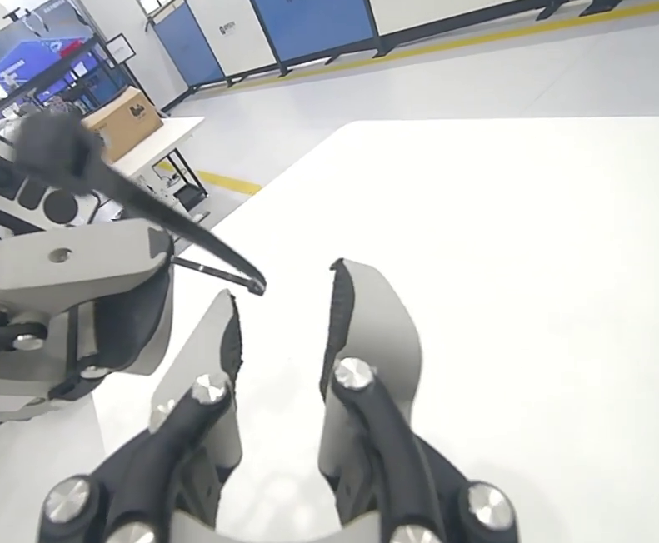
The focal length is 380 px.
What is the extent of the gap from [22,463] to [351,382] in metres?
2.02

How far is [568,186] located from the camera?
13.81 inches

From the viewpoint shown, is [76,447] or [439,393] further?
[76,447]

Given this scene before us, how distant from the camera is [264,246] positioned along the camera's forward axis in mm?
496

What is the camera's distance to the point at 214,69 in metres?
4.50

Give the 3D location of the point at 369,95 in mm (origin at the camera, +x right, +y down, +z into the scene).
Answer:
(248, -1134, 2490)

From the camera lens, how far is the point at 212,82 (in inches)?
184.23

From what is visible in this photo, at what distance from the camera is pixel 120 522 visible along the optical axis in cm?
5.8

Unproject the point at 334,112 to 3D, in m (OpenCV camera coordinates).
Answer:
(0.021, -1.055, 2.554)

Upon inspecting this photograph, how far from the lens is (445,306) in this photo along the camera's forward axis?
1.036ft

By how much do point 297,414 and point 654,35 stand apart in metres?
2.13

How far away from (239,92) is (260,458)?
442.0cm

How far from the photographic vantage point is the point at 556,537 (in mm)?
188

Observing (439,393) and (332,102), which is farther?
(332,102)

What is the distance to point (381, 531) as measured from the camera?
0.06 meters

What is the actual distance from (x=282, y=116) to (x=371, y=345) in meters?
3.15
